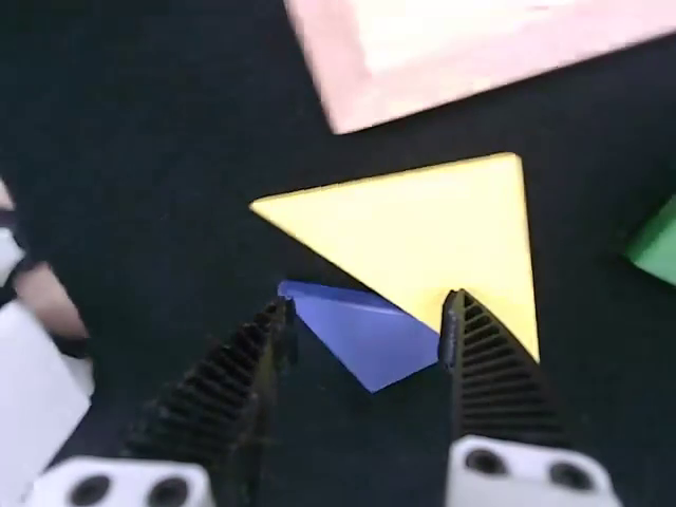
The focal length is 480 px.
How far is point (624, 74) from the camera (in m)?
0.113
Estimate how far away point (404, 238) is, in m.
0.127
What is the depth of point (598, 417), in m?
0.162
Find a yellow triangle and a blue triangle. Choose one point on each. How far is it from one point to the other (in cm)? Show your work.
Yellow triangle: pixel (424, 232), depth ≈ 12.6 cm
Blue triangle: pixel (381, 343), depth ≈ 14.2 cm
Offset in the image plane ≈ 3.4 cm
Depth offset = 14.2 - 12.6 = 1.6 cm
Straight-line distance = √(offset in the image plane² + depth offset²) = √(3.4² + 1.6²) = 3.8 cm
